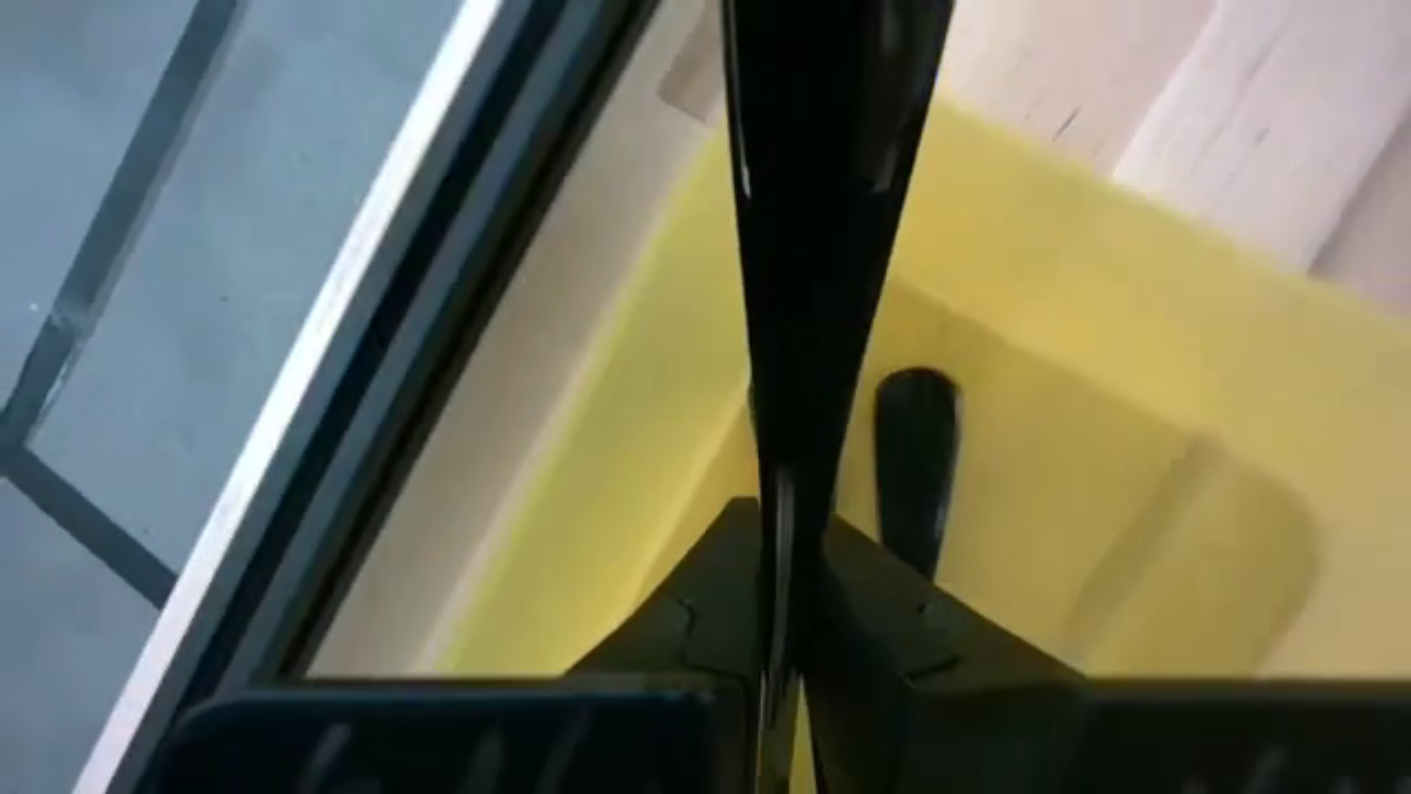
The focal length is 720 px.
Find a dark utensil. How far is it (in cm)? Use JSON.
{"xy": [918, 395], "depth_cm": 13.9}
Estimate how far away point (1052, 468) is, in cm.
13.7
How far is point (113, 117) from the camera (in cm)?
118.7
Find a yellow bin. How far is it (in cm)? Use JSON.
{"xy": [1178, 537], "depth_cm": 13.2}
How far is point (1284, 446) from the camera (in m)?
0.129
